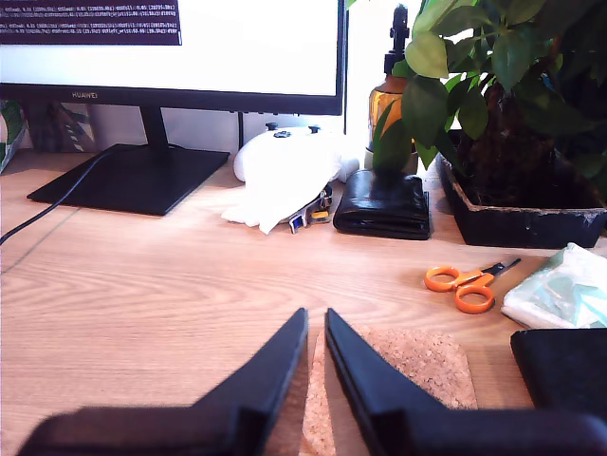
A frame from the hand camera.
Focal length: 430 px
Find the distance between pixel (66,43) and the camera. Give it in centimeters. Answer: approximately 44.3 cm
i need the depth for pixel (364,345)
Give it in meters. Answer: approximately 0.104 m
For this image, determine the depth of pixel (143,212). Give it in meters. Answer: approximately 0.474 m
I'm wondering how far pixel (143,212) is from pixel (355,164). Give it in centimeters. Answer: approximately 24.7 cm
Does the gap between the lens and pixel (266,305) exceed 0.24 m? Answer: yes
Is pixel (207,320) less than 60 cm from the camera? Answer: yes
